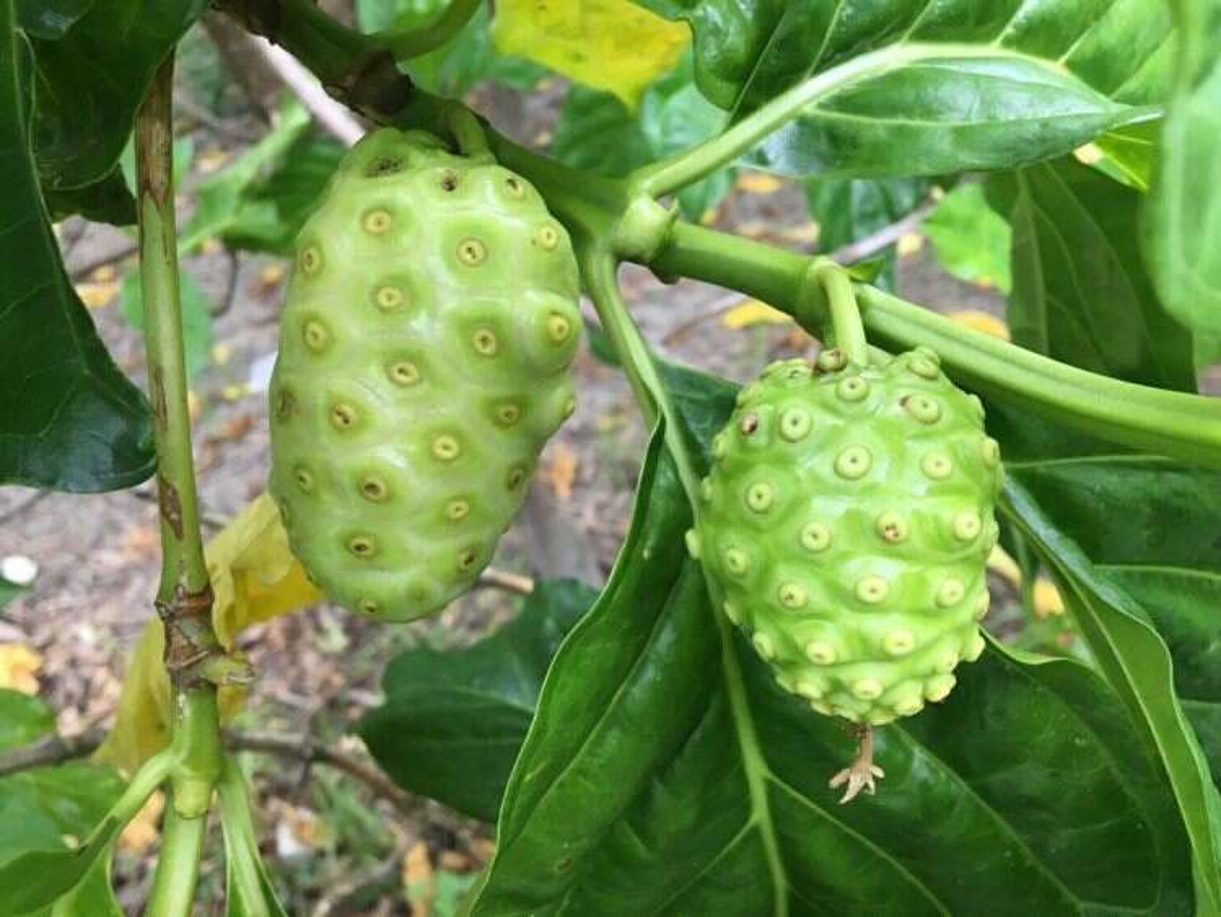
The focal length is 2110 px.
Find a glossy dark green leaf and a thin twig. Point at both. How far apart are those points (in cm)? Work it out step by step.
Glossy dark green leaf: at (469, 704), depth ≈ 64.3 cm
Thin twig: at (326, 758), depth ≈ 70.4 cm
Offset in the image plane ≈ 5.8 cm
Depth offset = 70.4 − 64.3 = 6.1 cm
Distance = √(offset in the image plane² + depth offset²) = √(5.8² + 6.1²) = 8.4 cm
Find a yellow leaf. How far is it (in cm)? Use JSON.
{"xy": [235, 608], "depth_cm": 52.4}
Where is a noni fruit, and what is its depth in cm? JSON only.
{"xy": [415, 368], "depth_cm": 39.9}
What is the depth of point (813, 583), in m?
0.38
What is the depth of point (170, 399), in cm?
40.5
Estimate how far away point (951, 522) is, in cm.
37.9
